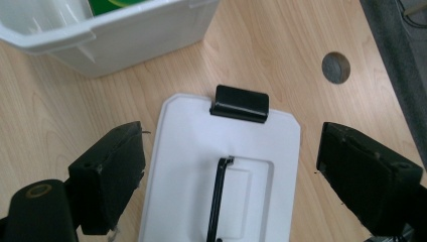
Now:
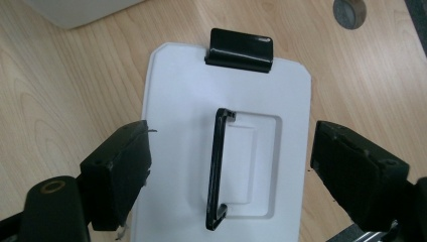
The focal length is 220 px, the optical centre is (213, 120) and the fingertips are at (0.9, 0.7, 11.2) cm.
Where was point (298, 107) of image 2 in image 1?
[288, 154]
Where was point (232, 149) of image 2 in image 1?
[229, 190]
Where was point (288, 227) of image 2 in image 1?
out of view
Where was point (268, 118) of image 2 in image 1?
[262, 163]
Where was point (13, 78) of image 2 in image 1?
[42, 118]
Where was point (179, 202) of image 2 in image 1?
[181, 235]
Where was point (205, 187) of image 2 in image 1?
[206, 220]
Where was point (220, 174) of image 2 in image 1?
[220, 208]
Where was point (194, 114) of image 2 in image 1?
[198, 158]
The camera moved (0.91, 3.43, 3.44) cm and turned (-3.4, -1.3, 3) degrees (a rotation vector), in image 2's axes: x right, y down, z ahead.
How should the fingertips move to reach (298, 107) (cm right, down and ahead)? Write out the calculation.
Same point in image 1: (288, 154)
Lens distortion: small
Without the rotation = (288, 154) rotated by (3.4, 1.3, -3) degrees = (294, 137)
Shift in y = 137 - 107 = 30 px
Pixels from centre = 137 - 120 = 17 px
Depth = (focal length · move down - pixels from centre · move ahead) / shift = (220 · 3.43 - 17 · 3.44) / 30 = (754.6 - 58.48) / 30 = 696.12 / 30 = 23.2 cm
Right of the camera = (x - centre x) · depth / focal length = (298 - 213) · 23.2 / 220 = 9.0 cm
Down from the camera = (y - centre y) · depth / focal length = (107 - 120) · 23.2 / 220 = -1.4 cm
Offset = (right, down, depth) - fingertips = (9.0, -1.4, 23.2) - (0.9, 0.7, 11.2) = (8.1, -2.1, 12.0) cm
Would the fingertips close on that exact spot? no
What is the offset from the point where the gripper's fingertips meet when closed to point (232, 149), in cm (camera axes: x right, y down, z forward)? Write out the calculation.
Same point in image 1: (229, 190)
Lens distortion: small
Without the rotation = (229, 190) rotated by (3.4, 1.3, -3) degrees = (237, 175)
Shift in y = 175 - 149 = 26 px
Pixels from centre = 175 - 120 = 55 px
Depth = (focal length · move down - pixels from centre · move ahead) / shift = (220 · 3.43 - 55 · 3.44) / 26 = (754.6 - 189.2) / 26 = 565.4 / 26 = 21.7 cm
Right of the camera = (x - centre x) · depth / focal length = (232 - 213) · 21.7 / 220 = 1.9 cm
Down from the camera = (y - centre y) · depth / focal length = (149 - 120) · 21.7 / 220 = 2.9 cm
Offset = (right, down, depth) - fingertips = (1.9, 2.9, 21.7) - (0.9, 0.7, 11.2) = (1.0, 2.2, 10.5) cm
Would the fingertips close on that exact spot? no
